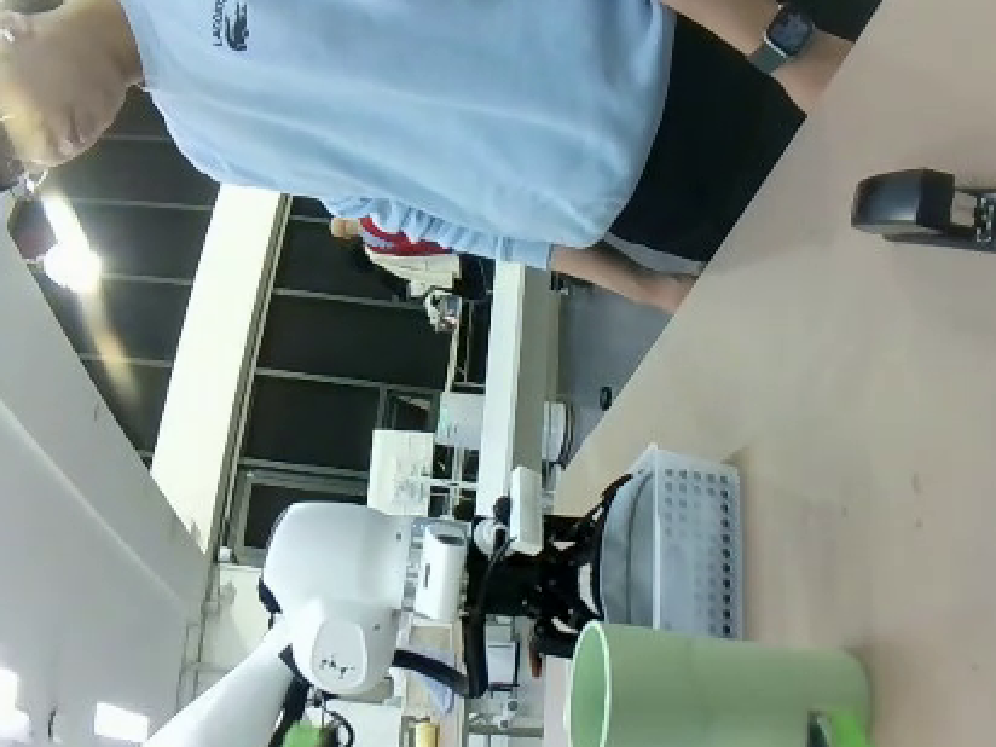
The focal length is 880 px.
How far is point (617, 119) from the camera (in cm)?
74.9
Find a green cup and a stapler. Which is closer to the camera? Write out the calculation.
Green cup: pixel (709, 704), depth ≈ 43.1 cm
Stapler: pixel (934, 209), depth ≈ 35.9 cm
Depths: 35.9 < 43.1
Answer: stapler
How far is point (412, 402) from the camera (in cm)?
619.5
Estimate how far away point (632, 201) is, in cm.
85.0
